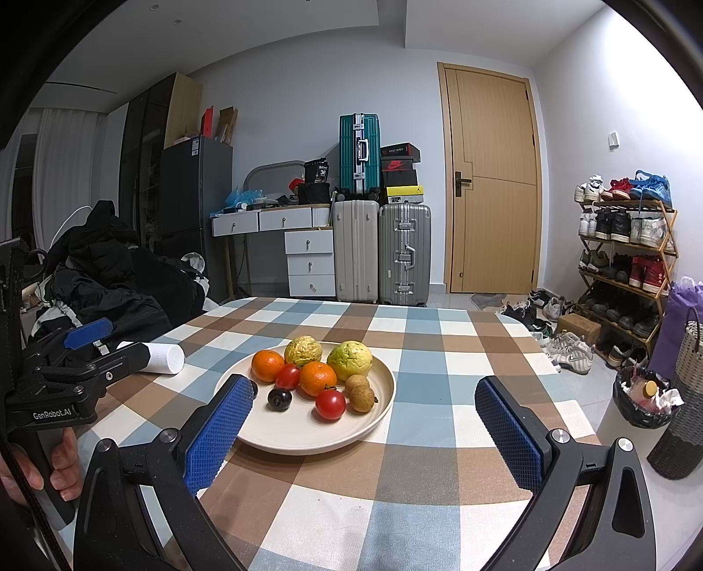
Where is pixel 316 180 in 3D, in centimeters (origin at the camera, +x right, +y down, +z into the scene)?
(-33.3, -85.9, 171.3)

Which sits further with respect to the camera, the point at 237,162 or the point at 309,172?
the point at 237,162

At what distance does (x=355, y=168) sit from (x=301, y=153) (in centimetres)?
73.9

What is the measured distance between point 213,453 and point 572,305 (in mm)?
2005

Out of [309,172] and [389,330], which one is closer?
[389,330]

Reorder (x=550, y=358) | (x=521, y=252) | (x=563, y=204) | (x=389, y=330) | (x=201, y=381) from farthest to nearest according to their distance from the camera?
(x=521, y=252)
(x=563, y=204)
(x=550, y=358)
(x=389, y=330)
(x=201, y=381)

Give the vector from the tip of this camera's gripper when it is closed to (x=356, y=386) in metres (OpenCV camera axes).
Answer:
(-0.009, 0.047, 0.138)

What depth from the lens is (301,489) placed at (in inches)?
6.75

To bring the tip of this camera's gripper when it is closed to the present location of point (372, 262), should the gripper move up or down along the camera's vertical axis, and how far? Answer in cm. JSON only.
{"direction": "up", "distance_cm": 32.1}

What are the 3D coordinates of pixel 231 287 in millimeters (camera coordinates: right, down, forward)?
(-1173, -153, 2189)

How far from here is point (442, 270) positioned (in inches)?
88.57

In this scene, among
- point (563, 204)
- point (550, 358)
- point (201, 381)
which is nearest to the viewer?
point (201, 381)

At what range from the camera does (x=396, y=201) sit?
1.77 m

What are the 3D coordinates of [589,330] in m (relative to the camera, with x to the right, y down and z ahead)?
(1.154, 0.130, 1.021)

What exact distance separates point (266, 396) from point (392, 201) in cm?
172.3

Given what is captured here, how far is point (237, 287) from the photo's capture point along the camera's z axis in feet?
7.48

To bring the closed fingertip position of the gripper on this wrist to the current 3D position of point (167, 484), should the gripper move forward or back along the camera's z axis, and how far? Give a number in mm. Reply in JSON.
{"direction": "back", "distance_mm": 90}

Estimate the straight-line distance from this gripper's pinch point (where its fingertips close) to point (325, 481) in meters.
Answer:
0.12

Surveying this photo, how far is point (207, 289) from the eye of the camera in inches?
35.32

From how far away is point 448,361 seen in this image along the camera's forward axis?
36.5 centimetres

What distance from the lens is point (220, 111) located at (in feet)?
6.23

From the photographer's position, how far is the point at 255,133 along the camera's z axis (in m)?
2.01

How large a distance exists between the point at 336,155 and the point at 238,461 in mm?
2312

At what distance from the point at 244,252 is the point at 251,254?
76mm

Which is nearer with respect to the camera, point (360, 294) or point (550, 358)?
point (550, 358)

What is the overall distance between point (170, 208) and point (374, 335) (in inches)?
90.26

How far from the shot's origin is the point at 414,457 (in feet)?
0.67
